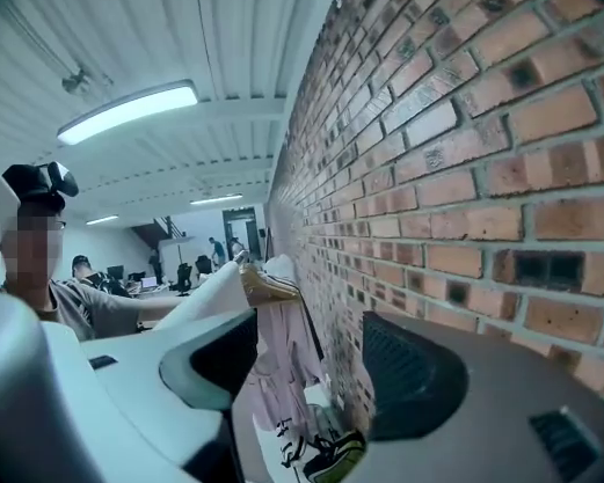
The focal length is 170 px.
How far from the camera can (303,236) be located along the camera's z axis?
1.30 m

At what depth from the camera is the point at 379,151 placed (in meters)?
0.38

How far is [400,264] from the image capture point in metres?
0.38

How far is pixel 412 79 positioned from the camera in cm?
21.9

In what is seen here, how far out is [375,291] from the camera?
1.656 ft

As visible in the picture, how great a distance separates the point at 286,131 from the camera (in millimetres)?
1289

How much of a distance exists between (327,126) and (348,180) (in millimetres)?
262

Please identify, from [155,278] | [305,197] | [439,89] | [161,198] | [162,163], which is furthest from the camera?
[161,198]

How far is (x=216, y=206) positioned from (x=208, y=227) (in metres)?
1.40

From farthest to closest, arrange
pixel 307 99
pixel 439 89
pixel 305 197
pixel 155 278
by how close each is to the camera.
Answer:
pixel 155 278, pixel 305 197, pixel 307 99, pixel 439 89

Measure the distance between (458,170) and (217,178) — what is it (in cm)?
396.4

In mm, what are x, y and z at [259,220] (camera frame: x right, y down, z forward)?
(-1322, -631, 5268)

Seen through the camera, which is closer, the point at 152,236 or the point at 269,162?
the point at 269,162

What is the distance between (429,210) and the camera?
27.9 centimetres

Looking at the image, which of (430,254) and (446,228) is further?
(430,254)

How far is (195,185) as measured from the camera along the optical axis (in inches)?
134.48

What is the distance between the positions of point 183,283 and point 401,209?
4.92 meters

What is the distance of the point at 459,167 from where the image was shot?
0.661 feet

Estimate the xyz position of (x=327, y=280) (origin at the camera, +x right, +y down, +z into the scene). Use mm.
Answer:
(136, 213, 926)

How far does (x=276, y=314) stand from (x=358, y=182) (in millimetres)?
662

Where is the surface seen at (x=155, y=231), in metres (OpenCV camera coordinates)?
(-5.003, -0.275, 5.011)

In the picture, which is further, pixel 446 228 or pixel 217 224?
pixel 217 224

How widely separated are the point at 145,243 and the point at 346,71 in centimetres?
700.6
